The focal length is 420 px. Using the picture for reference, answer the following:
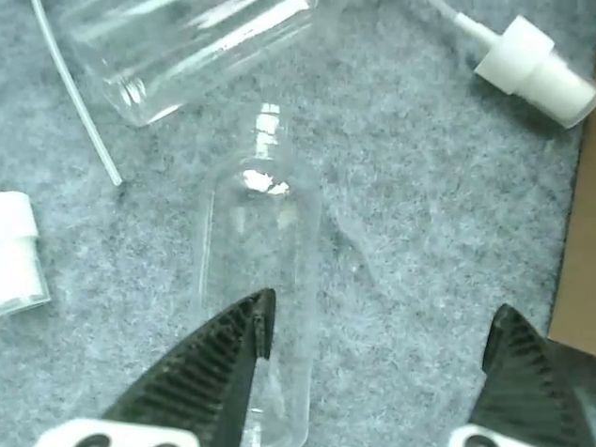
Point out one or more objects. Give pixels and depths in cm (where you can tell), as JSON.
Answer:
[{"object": "clear bottle", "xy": [259, 270]}, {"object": "box wall", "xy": [580, 270], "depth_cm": 14.8}]

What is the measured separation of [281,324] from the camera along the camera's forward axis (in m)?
0.163

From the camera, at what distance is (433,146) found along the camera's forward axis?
16.7cm

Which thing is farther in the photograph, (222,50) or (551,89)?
(222,50)

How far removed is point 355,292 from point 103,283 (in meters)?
0.097

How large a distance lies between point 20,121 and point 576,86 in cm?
21.2

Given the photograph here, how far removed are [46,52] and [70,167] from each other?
50 millimetres

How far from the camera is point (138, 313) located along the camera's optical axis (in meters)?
0.164

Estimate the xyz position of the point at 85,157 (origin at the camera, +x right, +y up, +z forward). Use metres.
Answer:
(-0.084, 0.026, 0.171)

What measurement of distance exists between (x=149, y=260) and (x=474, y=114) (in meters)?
0.141

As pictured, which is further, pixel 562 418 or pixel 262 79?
pixel 262 79

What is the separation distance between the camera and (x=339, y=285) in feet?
0.535

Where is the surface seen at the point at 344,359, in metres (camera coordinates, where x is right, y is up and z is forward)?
(0.018, -0.052, 0.161)

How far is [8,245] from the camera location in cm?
15.2

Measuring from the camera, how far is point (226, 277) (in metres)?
0.165

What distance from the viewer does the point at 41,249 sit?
0.167 metres

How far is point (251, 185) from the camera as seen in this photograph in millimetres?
167
